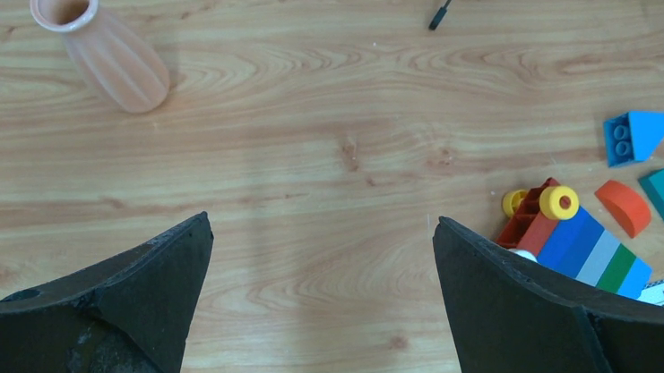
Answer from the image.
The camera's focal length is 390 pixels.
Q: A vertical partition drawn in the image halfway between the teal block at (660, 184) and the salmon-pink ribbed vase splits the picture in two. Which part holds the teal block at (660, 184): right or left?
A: Right.
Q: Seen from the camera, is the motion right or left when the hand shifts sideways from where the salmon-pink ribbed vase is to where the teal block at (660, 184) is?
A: Right.
